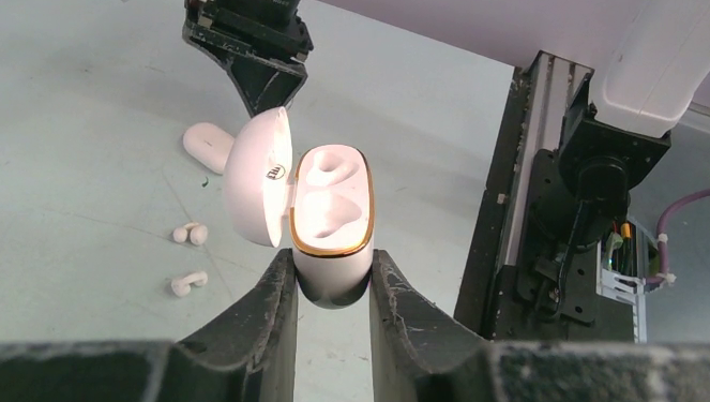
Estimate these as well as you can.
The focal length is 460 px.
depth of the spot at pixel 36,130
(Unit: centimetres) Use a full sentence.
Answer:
The camera is separated from the spot at pixel 36,130 by 43.6 cm.
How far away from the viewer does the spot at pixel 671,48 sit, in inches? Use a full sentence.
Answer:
The depth of the spot at pixel 671,48 is 11.2 in.
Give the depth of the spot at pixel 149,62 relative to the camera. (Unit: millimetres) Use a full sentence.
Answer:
The estimated depth of the spot at pixel 149,62 from the camera is 520 mm.
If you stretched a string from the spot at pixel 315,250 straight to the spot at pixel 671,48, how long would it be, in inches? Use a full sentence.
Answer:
The segment joining the spot at pixel 315,250 and the spot at pixel 671,48 has a length of 11.2 in.
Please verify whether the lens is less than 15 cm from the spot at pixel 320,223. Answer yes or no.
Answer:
yes
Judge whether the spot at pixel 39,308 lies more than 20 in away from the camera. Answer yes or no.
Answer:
no
